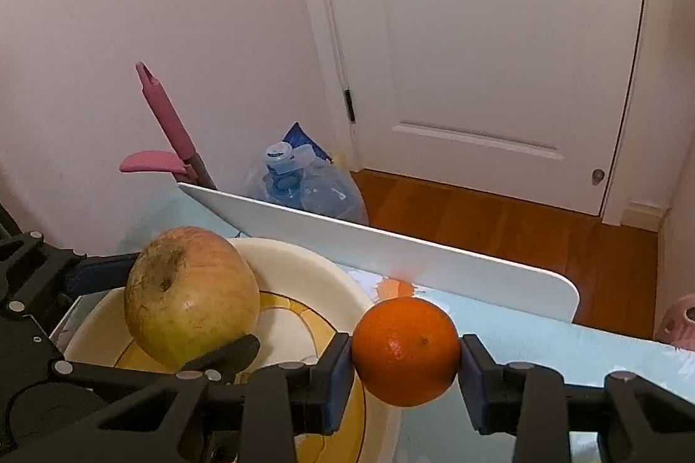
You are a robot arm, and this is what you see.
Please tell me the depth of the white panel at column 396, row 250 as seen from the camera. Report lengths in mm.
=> 254
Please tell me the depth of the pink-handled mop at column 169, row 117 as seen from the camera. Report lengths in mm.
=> 409
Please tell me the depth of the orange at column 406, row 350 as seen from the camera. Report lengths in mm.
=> 123
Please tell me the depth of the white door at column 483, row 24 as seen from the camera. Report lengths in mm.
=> 990
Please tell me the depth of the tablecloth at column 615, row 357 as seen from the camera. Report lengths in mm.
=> 225
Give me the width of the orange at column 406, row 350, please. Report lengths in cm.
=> 3.0
